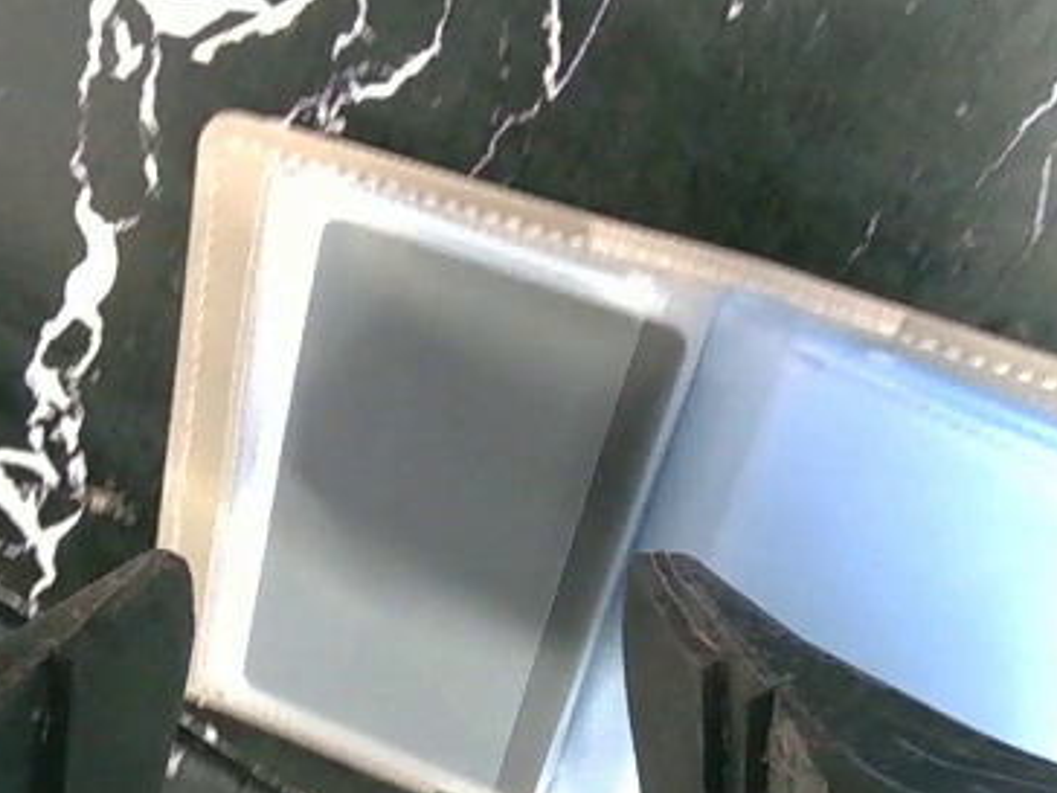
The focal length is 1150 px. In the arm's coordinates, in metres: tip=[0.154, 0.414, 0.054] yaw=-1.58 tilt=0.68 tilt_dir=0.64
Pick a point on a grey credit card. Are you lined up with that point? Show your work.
Grey credit card: pixel (439, 506)
Spot straight below the gripper: (480, 505)
Error right in the image ≈ -0.007 m
Error up in the image ≈ -0.001 m
Image right, in the arm's axes = (cos(yaw), sin(yaw)) = (cos(-1.58), sin(-1.58)) = (-0.009, -1.000)
Image up, in the arm's axes = (-sin(yaw), cos(yaw)) = (1.000, -0.009)
Move = error right · image right + error up · image up = -0.007 · (-0.009, -1.000) + (-0.001) · (1.000, -0.009) = (-0.001, 0.007) m
New position = tip + move = (0.154, 0.414) + (-0.001, 0.007) = (0.153, 0.421) m
Length of the move = √((-0.001)² + 0.007²) = 0.007 m
Lined up (within 0.02 m)? 0.007 < 0.02, so yes
